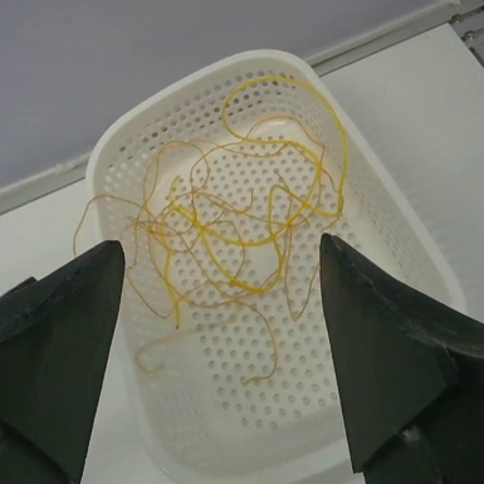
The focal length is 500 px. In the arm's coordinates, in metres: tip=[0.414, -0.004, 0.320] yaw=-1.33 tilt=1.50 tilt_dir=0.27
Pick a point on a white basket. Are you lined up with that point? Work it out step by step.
White basket: at (211, 428)
Spot straight below the gripper: (365, 421)
Offset right in the image ≈ -0.120 m
Offset up in the image ≈ 0.003 m
Image right, in the arm's axes = (cos(yaw), sin(yaw)) = (cos(-1.33), sin(-1.33)) = (0.238, -0.971)
Image up, in the arm's axes = (-sin(yaw), cos(yaw)) = (0.971, 0.238)
Move = offset right * image right + offset up * image up = -0.120 * (0.238, -0.971) + 0.003 * (0.971, 0.238) = (-0.026, 0.117) m
New position = tip + move = (0.414, -0.004) + (-0.026, 0.117) = (0.388, 0.113) m
Distance to move = sqrt((-0.026)^2 + 0.117^2) = 0.120 m
Lined up (within 0.02 m)? 0.120 >= 0.02, so no
